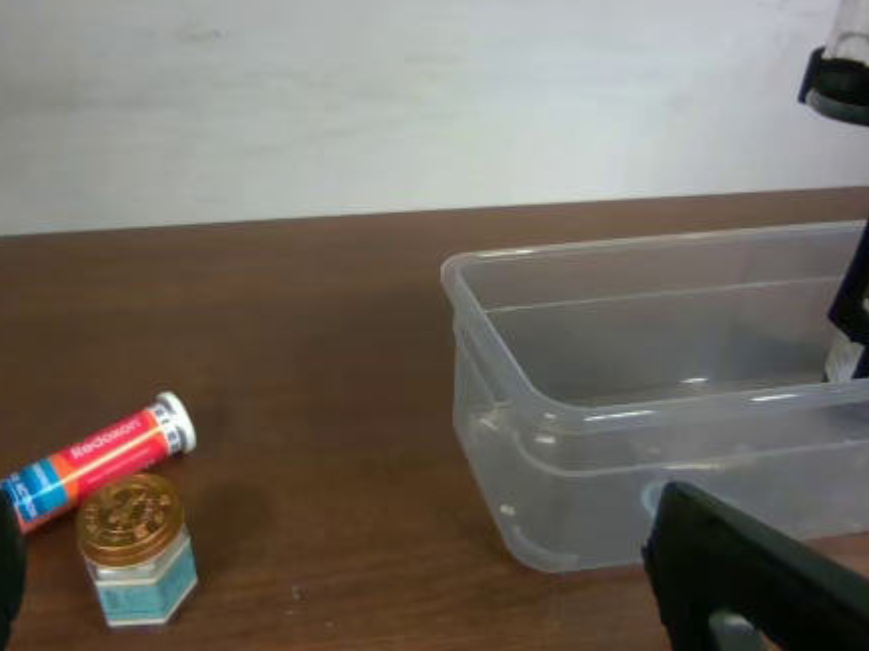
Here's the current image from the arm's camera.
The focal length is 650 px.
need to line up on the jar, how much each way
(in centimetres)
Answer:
7.8 centimetres left, 11.8 centimetres down
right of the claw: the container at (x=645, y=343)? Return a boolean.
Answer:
true
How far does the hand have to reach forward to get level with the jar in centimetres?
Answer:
10.7 centimetres
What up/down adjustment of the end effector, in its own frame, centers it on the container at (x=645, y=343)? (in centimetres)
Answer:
11.7 centimetres down
